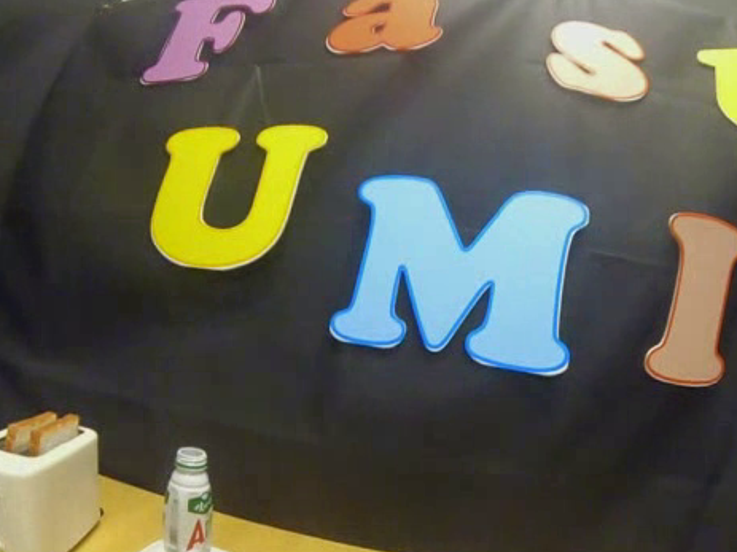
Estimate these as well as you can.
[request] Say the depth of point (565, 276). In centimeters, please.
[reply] 72.4
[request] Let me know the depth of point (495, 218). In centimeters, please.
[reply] 76.0
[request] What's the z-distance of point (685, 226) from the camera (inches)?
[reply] 27.5
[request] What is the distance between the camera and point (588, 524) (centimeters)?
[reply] 64.8
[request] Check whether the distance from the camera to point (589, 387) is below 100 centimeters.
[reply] yes
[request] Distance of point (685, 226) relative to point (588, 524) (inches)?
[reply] 21.7
